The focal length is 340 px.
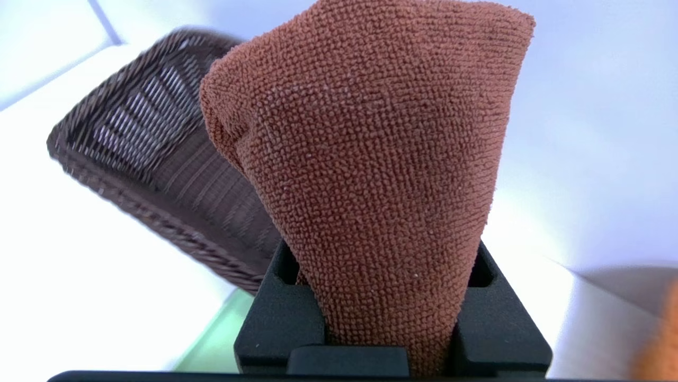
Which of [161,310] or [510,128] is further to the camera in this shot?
[161,310]

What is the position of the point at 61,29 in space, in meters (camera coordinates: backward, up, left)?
(-0.465, 0.223, 0.382)

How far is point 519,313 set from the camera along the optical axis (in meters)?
0.07

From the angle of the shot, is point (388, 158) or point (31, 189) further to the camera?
point (31, 189)

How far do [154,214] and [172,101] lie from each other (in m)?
0.18

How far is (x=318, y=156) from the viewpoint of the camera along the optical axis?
2.49 inches

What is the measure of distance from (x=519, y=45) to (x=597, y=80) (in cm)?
18.7

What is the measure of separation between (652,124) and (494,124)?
0.21 m

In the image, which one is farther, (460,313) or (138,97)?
(138,97)

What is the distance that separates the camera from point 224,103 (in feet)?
0.23

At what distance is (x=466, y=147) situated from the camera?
6.3 centimetres

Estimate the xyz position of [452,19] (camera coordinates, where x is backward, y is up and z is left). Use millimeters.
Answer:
(-61, 31, -20)

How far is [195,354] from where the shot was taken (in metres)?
0.29

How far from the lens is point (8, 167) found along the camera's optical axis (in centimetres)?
39.9

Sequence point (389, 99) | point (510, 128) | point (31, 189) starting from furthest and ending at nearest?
point (31, 189) > point (510, 128) > point (389, 99)

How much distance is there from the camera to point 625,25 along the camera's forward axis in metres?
0.18

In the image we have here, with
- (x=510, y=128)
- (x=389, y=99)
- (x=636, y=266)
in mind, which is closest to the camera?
(x=389, y=99)

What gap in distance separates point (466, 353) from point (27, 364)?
384 mm

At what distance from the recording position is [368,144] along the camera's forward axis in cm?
6.2

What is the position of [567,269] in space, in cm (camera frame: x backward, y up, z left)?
(-34.3, -7.6, -22.7)

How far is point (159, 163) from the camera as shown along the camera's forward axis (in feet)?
1.26

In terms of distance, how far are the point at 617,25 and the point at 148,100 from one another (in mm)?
389

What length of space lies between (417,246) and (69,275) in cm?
39.2
